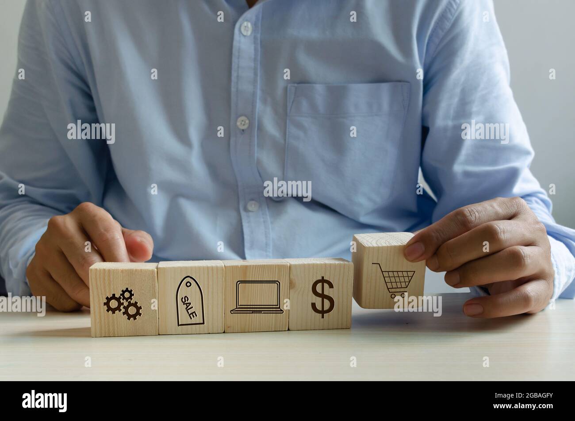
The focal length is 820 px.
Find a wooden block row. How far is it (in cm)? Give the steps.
Position in the image: (220, 297)
Edges: (92, 299), (350, 292)
Apparent size = √((350 − 92)² + (299 − 292)²) = 258 px
Real size ≈ 16.9 cm
Distance from the camera = focal length × real size ÷ apparent size = 820 × 16.9 ÷ 258 = 53.7 cm
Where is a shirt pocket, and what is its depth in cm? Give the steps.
Position in the image: (337, 147)
Edges: (340, 213), (350, 84)
Apparent size = √((350 − 340)² + (213 − 84)²) = 129 px
Real size ≈ 11.7 cm
Distance from the camera = focal length × real size ÷ apparent size = 820 × 11.7 ÷ 129 = 74.4 cm
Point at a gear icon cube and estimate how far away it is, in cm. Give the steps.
Position in the image: (124, 299)
Edges: (122, 263), (124, 335)
Apparent size = √((124 − 122)² + (335 − 263)²) = 72 px
Real size ≈ 4.7 cm
Distance from the camera = focal length × real size ÷ apparent size = 820 × 4.7 ÷ 72 = 53.5 cm
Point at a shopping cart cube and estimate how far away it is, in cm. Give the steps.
Position in the image: (384, 269)
Edges: (375, 233), (392, 307)
Apparent size = √((392 − 375)² + (307 − 233)²) = 76 px
Real size ≈ 5.2 cm
Distance from the camera = focal length × real size ÷ apparent size = 820 × 5.2 ÷ 76 = 56.1 cm
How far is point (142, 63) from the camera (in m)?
0.728
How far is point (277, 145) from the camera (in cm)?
72.9
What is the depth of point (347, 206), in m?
0.749
